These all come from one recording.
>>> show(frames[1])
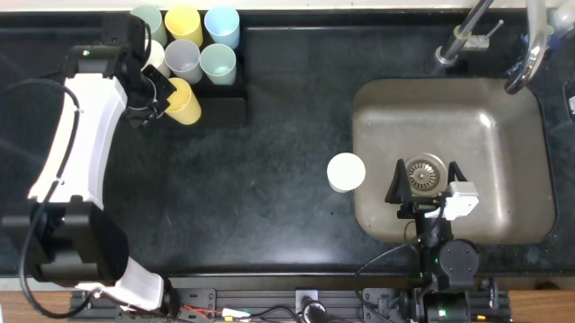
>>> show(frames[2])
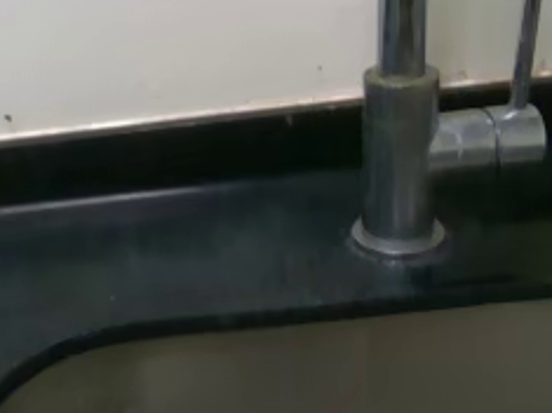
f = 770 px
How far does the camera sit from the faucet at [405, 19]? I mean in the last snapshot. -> About 0.389 m.
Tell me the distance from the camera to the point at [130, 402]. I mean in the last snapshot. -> About 0.338 m.
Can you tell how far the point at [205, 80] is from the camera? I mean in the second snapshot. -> About 0.491 m.
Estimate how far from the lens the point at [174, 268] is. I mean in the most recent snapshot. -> About 0.420 m.
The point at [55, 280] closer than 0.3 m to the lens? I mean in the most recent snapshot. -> No.
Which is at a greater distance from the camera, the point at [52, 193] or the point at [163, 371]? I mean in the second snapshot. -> The point at [52, 193].
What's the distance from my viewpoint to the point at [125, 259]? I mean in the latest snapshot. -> About 0.430 m.
